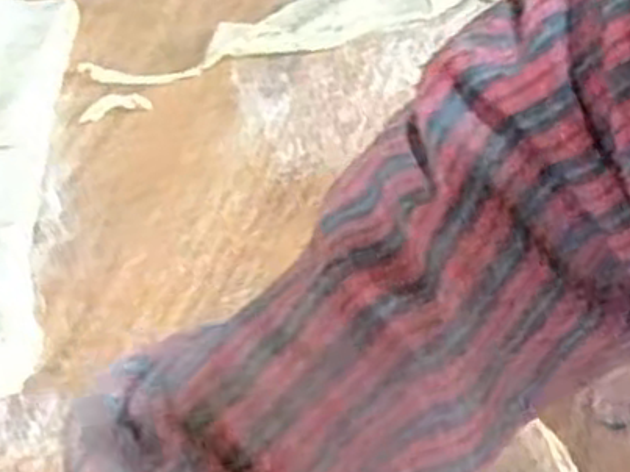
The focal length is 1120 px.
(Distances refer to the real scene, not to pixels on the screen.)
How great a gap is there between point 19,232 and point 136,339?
10.6cm

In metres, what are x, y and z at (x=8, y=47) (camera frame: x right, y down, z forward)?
(-0.186, -0.115, 0.681)

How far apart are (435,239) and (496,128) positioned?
4.2 cm

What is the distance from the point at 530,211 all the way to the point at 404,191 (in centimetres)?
4.0

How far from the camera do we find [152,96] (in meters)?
0.679

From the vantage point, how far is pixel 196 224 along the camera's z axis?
596mm

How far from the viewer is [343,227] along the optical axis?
1.161 ft

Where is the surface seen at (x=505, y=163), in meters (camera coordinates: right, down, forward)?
(0.058, -0.022, 0.340)

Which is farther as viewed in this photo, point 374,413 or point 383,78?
point 383,78

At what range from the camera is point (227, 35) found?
2.302 feet

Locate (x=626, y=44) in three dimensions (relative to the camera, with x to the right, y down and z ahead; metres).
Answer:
(0.084, -0.052, 0.298)

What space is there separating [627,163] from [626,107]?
0.052 feet

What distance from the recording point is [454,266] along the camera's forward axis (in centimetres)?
33.0

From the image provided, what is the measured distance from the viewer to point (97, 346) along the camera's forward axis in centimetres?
54.3

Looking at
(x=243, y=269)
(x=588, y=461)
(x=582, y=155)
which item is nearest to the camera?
(x=582, y=155)

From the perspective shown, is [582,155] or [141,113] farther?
[141,113]

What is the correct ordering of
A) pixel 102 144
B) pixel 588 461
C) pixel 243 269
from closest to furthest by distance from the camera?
pixel 588 461
pixel 243 269
pixel 102 144

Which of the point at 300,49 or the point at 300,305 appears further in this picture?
the point at 300,49

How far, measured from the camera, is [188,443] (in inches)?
13.21

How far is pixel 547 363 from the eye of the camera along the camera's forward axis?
1.141ft

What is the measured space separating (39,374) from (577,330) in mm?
285

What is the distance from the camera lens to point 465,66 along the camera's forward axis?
341 millimetres

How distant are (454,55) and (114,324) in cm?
27.0
